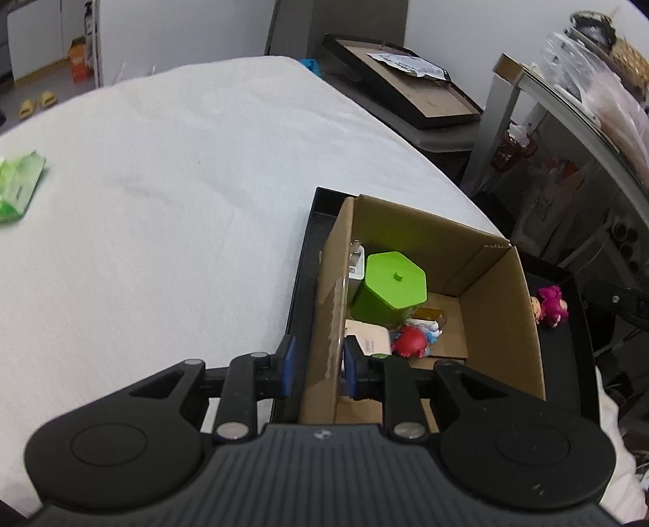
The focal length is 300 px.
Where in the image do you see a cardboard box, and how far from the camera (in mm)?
(499, 308), 216 mm

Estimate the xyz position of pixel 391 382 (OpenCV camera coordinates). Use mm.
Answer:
(21, 33, 83)

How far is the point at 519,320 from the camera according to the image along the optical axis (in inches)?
7.50

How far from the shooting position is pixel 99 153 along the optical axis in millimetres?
287

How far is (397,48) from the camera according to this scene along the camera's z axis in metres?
0.718

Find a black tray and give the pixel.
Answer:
[568, 365]

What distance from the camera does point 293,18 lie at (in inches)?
40.51

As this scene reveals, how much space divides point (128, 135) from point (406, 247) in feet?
1.232

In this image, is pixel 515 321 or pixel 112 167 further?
pixel 112 167

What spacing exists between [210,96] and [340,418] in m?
0.478

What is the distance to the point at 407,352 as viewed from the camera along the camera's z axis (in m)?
0.213

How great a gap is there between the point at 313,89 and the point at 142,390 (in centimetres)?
54.6

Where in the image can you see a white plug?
[357, 260]

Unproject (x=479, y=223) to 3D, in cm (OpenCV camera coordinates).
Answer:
(21.7, -6.4, 37.1)

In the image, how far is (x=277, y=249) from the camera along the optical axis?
10.64 inches

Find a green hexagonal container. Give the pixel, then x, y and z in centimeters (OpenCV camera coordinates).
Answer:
(392,286), at (5.1, 1.2, 21.4)

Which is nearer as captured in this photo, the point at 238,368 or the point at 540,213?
the point at 238,368

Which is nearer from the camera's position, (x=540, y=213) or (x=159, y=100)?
(x=159, y=100)

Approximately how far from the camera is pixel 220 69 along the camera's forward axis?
0.469 meters

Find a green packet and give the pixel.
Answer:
[18,187]

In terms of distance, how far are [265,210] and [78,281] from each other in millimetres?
195

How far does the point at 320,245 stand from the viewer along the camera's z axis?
0.282m
